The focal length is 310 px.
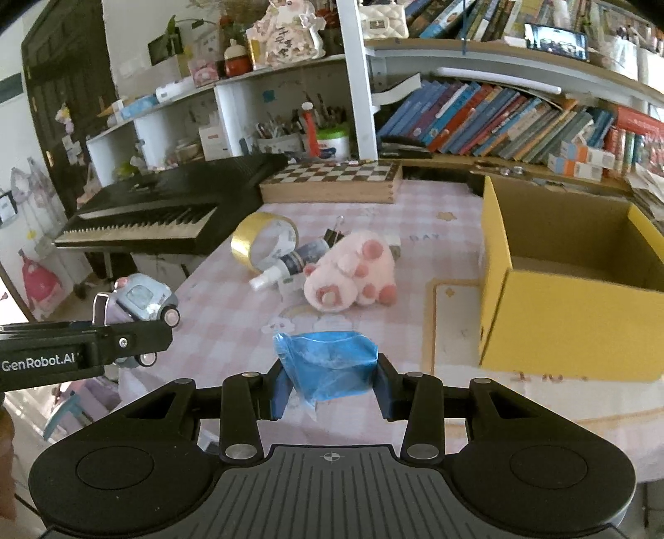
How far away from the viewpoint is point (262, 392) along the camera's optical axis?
3.83 inches

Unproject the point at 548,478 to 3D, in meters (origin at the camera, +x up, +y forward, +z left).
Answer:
(-0.036, 0.039, -0.040)

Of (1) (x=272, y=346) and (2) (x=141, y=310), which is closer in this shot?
(2) (x=141, y=310)

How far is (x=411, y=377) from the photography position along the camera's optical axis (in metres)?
0.100

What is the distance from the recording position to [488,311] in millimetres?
259

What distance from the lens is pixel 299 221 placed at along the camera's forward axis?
1.837 ft

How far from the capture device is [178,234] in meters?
0.588

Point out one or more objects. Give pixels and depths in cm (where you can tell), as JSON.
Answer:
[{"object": "crumpled blue plastic packet", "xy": [328, 365], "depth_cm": 12.1}, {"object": "pink plush toy", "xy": [351, 274], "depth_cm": 32.8}, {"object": "wooden chessboard case", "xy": [332, 183], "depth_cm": 58.3}, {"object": "black binder clip", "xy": [334, 236]}, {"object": "open yellow cardboard box", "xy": [569, 315], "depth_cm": 19.5}, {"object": "yellow tape roll", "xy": [266, 241]}]

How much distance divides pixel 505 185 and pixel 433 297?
0.575ft

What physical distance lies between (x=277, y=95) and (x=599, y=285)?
103.4 centimetres

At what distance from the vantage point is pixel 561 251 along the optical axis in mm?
357

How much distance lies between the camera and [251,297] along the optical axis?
0.404 meters

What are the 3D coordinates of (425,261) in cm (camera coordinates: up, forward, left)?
(3.5, 41.4, -12.6)

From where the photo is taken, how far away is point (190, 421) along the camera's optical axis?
0.070 metres

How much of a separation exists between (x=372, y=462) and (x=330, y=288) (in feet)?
0.923

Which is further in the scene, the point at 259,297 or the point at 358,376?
the point at 259,297

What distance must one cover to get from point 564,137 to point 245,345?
82.1 centimetres

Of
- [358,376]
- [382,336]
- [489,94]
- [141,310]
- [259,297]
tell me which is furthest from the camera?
[489,94]
